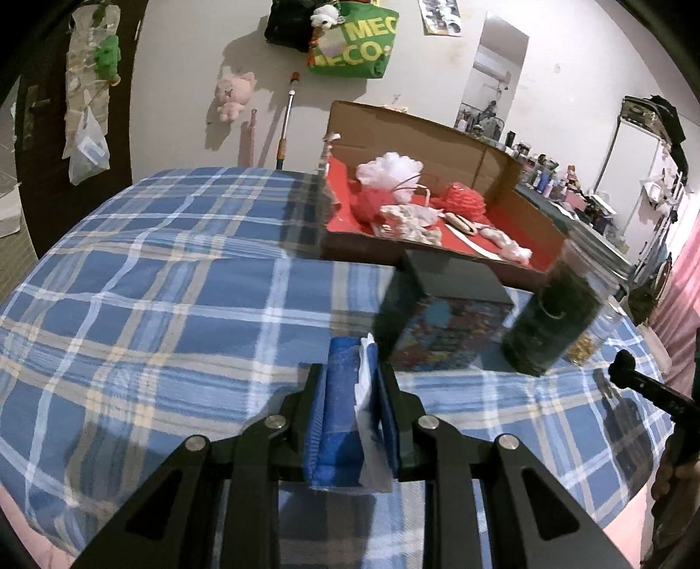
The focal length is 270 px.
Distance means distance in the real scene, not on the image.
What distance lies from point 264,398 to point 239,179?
1.172 ft

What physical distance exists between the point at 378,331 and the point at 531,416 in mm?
138

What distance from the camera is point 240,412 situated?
12.4 cm

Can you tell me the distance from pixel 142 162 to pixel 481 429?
5.824 feet

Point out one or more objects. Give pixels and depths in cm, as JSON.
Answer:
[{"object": "thin white scrap", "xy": [365, 420], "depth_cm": 10.0}, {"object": "printed tin", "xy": [442, 320], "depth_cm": 13.7}]

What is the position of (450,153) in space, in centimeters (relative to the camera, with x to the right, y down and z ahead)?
(17.7, -26.4, 39.7)

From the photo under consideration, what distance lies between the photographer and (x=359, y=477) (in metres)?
0.086

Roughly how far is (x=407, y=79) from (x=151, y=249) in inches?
52.15

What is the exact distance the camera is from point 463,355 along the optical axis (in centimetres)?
16.6

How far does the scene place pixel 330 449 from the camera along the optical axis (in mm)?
92

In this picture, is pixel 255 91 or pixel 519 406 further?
pixel 255 91

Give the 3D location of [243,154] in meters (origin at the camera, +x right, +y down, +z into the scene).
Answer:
(-0.538, -0.748, 1.120)

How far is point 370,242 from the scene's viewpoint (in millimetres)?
213

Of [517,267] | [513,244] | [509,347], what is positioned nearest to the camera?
[509,347]

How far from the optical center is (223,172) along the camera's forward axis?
1.242ft

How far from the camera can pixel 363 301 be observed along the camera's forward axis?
206 millimetres

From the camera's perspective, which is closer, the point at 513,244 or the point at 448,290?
the point at 448,290

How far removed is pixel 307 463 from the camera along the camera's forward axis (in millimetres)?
69
